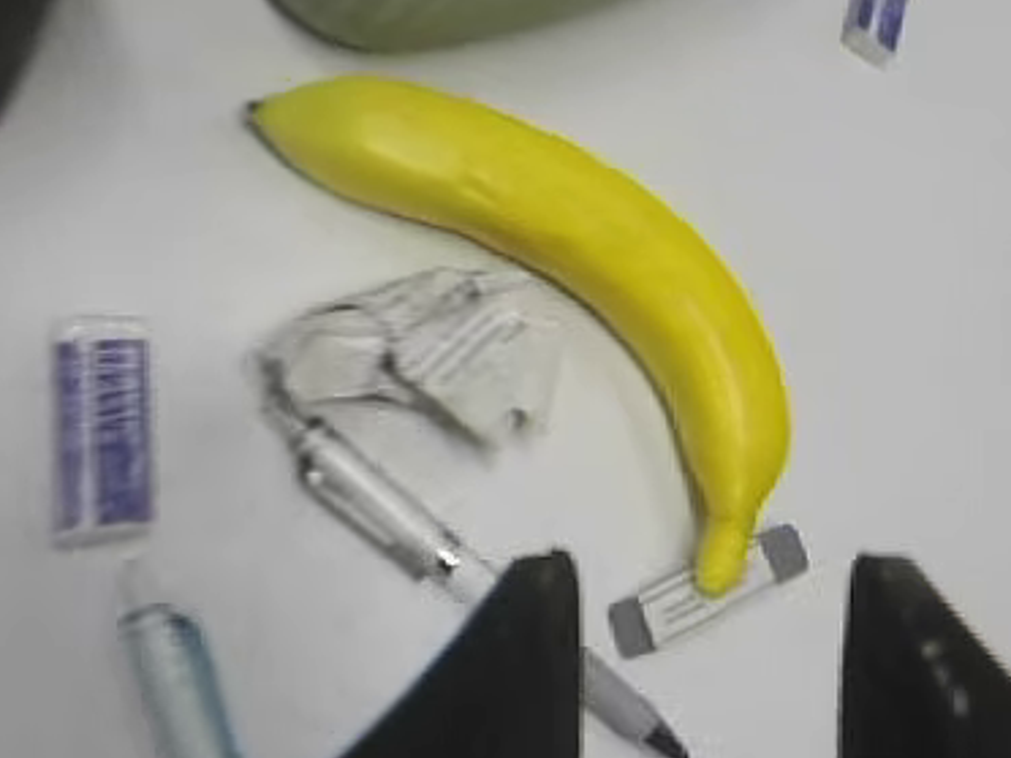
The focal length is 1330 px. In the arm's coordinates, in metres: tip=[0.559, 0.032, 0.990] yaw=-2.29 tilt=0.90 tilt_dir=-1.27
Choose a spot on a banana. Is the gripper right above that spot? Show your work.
Banana: pixel (572, 232)
Going straight down, the gripper lands at: (144, 750)
Error right in the picture ≈ 0.090 m
Error up in the picture ≈ 0.137 m
Picture right, in the arm's axes = (cos(yaw), sin(yaw)) = (cos(-2.29), sin(-2.29)) = (-0.659, -0.752)
Picture up, in the arm's axes = (-sin(yaw), cos(yaw)) = (0.752, -0.659)
Move = error right × picture right + error up × picture up = 0.090 × (-0.659, -0.752) + 0.137 × (0.752, -0.659) = (0.044, -0.158) m
Goal = tip + move = (0.559, 0.032) + (0.044, -0.158) = (0.603, -0.126) m
Length of the move = √(0.044² + (-0.158)²) = 0.164 m
Lined up (within 0.02 m)? 0.164 ≥ 0.02, so no
